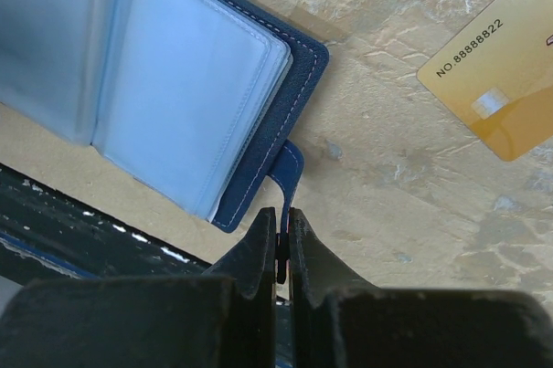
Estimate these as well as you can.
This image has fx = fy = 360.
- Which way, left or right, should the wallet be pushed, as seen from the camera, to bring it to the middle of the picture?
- right
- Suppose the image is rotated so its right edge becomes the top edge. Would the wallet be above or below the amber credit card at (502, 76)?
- below
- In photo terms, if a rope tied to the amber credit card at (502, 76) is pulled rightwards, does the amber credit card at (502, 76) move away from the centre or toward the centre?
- away from the centre
